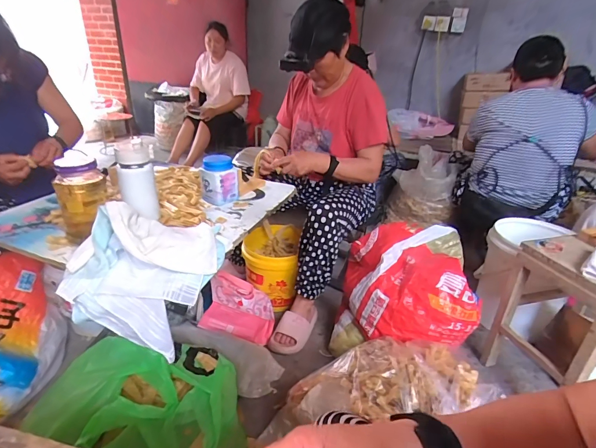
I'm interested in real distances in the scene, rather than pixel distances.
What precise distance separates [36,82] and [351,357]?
51.86 inches

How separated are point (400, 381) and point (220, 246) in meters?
0.520

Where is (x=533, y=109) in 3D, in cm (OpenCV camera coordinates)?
(77.8, -37.9, 116.5)

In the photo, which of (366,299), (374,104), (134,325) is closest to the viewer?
(134,325)

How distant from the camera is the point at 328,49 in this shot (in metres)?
1.077

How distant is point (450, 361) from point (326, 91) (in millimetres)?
889

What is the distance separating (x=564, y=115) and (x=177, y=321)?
1.413m

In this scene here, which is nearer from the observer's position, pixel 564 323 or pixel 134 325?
pixel 134 325

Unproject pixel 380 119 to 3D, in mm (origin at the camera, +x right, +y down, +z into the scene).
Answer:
(294, -373, 1260)

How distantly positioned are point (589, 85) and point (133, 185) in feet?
6.788

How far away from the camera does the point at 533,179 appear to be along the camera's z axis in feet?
4.153

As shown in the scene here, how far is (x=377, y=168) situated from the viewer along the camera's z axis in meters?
1.185

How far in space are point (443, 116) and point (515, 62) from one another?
1.001 m

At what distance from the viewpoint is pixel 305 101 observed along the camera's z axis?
1.285 metres

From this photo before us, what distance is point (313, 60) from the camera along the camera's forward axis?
1.098 m

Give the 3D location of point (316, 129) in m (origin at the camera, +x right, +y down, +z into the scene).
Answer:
(0.067, -0.334, 1.249)

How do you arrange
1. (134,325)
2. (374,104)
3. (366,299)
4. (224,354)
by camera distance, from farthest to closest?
(374,104) > (366,299) > (224,354) > (134,325)

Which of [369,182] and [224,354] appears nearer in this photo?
[224,354]

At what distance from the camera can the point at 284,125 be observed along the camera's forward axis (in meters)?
1.410

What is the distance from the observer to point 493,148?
1269 mm

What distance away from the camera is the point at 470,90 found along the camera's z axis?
190.2cm

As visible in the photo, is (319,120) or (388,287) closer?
(388,287)

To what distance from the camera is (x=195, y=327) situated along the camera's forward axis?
1036mm
